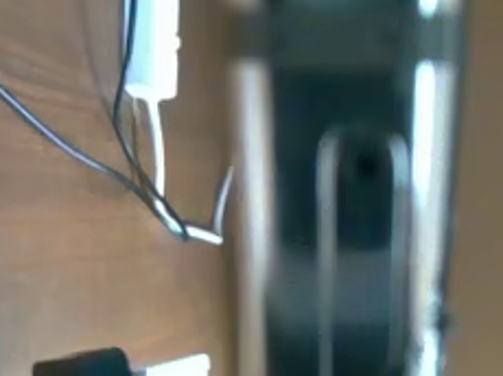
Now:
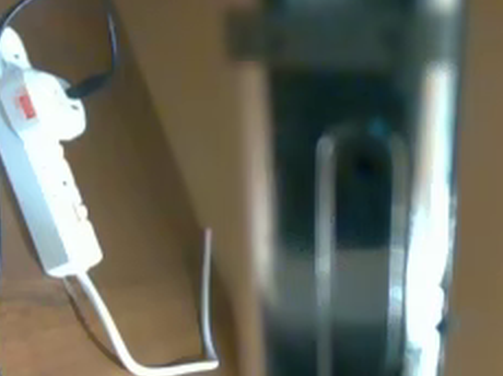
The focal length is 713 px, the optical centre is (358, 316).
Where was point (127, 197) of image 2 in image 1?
[204, 47]
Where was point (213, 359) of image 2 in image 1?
[218, 235]
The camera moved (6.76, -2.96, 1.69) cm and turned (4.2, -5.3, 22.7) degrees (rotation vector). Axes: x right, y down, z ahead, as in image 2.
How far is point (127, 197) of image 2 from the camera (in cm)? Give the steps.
Same point in image 1: (204, 47)
Lens distortion: small
With the camera's turn undone = (204, 47) rotated by (-4.2, 5.3, -22.7) degrees = (195, 172)
Parallax in x = 195 - 127 = 68 px
Pixels from centre = 195 - 358 = -163 px
Depth = (focal length * move right - pixels from centre * move ahead) / parallax = (713 * 6.76 - (-163) * 1.69) / 68 = (4819.88 - (-275.47)) / 68 = 5095.35 / 68 = 74.9 cm
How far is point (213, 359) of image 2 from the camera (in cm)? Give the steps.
Same point in image 1: (218, 235)
Lens distortion: small
With the camera's turn undone = (218, 235) rotated by (-4.2, 5.3, -22.7) degrees = (274, 333)
Parallax in x = 274 - 213 = 61 px
Pixels from centre = 274 - 358 = -84 px
Depth = (focal length * move right - pixels from centre * move ahead) / parallax = (713 * 6.76 - (-84) * 1.69) / 61 = (4819.88 - (-141.96)) / 61 = 4961.84 / 61 = 81.3 cm
